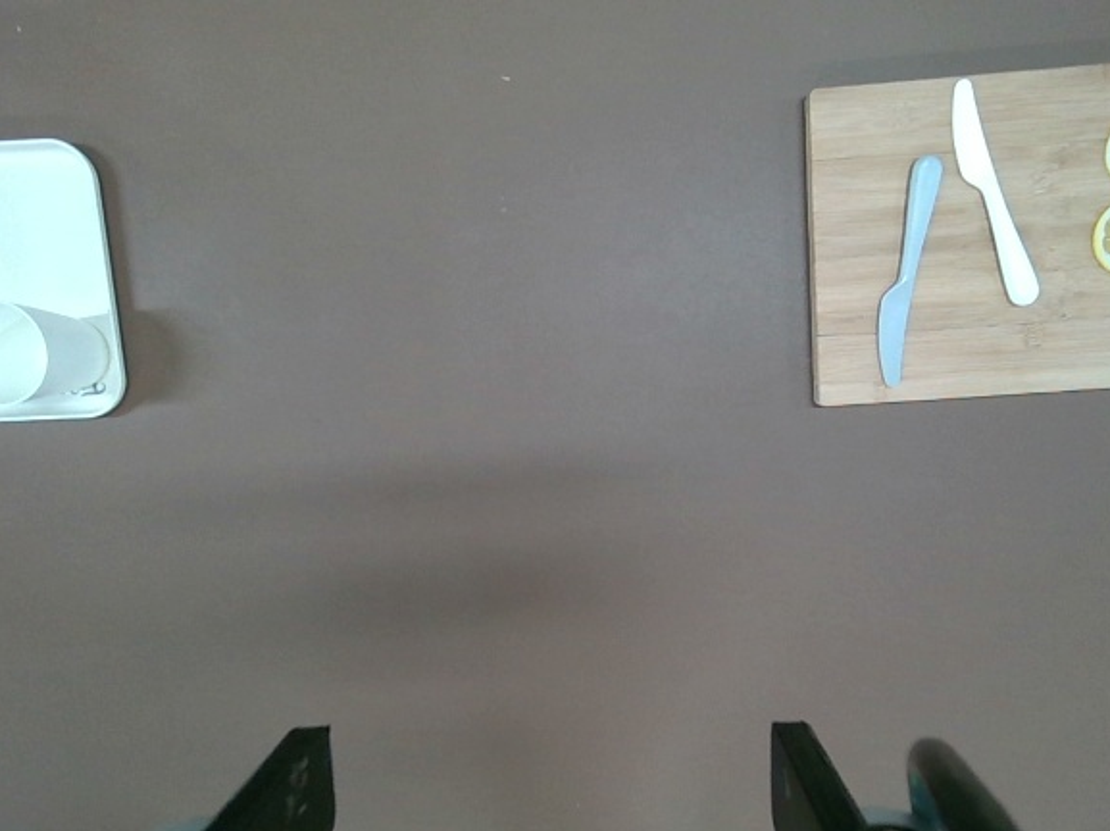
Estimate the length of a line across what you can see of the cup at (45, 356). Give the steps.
Physical span ≈ 6.2 cm
Endpoints: (45, 312), (45, 395)
Span in pixels = 395 − 312 = 83 px
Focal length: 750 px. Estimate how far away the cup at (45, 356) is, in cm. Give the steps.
Distance = focal length × physical span ÷ span in pixels = 750 × 6.2 ÷ 83 = 56.0 cm
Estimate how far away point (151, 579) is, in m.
0.64
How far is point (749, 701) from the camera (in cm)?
63.6
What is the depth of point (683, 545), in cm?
61.9
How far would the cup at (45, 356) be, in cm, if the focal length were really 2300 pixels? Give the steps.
Distance = focal length × physical span ÷ span in pixels = 2300 × 6.2 ÷ 83 = 171.8 cm
